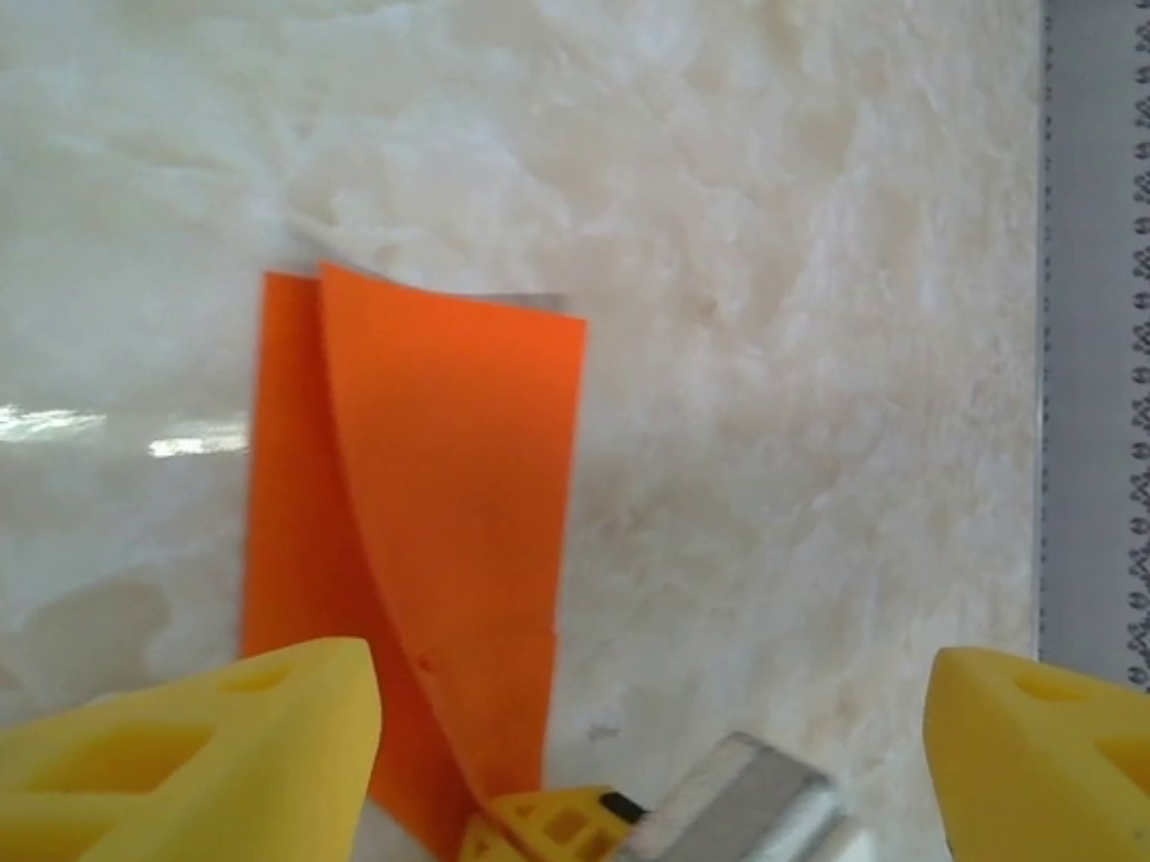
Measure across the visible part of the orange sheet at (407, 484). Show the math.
True size: about 13.3 cm
Endpoints: (378, 800), (426, 294)
Apparent size = sqrt((426 - 378)^2 + (800 - 294)^2) = 508 px
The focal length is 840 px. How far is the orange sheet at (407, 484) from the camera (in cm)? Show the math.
Depth = focal length * true size / apparent size = 840 * 13.3 / 508 = 22.0 cm
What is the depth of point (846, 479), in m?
0.397
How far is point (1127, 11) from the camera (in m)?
0.670
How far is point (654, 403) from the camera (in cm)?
29.6
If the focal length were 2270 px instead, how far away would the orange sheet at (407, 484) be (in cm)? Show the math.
Depth = focal length * true size / apparent size = 2270 * 13.3 / 508 = 59.4 cm
